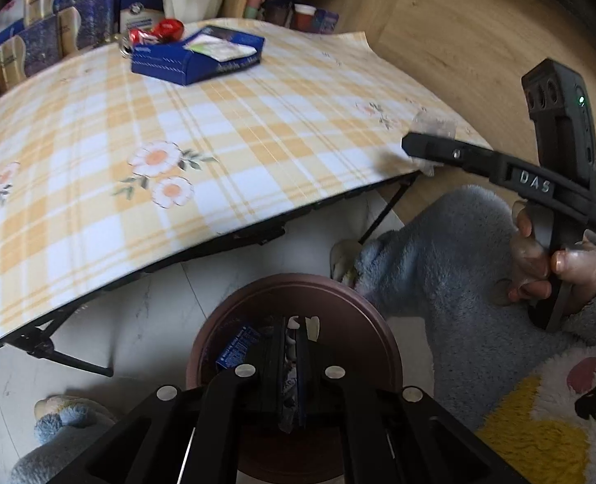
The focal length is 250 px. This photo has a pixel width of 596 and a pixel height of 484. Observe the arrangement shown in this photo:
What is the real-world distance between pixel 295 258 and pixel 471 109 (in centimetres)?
71.9

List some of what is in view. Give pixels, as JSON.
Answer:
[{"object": "thin blue scrap", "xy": [292, 399]}]

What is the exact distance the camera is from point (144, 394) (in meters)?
0.422

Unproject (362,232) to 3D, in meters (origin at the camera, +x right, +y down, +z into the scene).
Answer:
(0.225, -0.036, 0.865)

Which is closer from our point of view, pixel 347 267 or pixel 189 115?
pixel 189 115

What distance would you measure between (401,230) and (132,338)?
63.1cm

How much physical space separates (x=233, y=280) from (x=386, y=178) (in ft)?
1.701

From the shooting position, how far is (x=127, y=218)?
0.411 feet

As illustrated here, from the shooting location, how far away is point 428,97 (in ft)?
1.624

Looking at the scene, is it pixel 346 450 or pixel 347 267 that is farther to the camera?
pixel 347 267

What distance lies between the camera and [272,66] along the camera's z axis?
30.2 cm

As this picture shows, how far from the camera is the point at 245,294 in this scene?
28.5 cm

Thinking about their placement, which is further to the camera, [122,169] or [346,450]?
[122,169]

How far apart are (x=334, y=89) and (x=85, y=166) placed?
1.021 feet

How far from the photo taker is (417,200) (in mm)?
861

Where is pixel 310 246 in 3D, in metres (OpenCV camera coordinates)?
(0.039, 0.015, 0.771)

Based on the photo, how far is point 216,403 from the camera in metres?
0.058

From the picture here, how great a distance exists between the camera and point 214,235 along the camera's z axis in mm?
136
